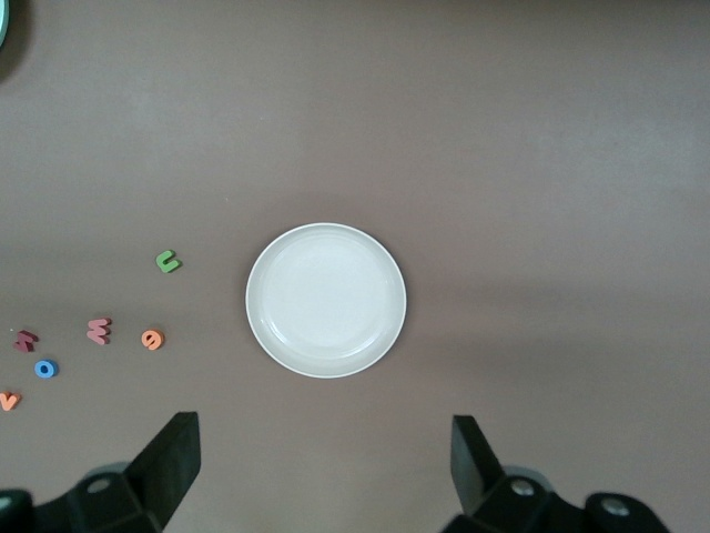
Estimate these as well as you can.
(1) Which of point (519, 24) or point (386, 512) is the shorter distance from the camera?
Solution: point (519, 24)
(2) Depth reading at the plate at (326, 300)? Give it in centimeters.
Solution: 55.0
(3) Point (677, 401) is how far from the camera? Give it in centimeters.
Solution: 57.5
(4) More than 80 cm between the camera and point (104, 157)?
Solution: no
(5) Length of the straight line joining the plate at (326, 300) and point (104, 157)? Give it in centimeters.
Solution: 32.5
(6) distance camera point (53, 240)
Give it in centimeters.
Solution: 54.3
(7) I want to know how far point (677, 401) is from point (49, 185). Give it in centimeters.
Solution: 86.6
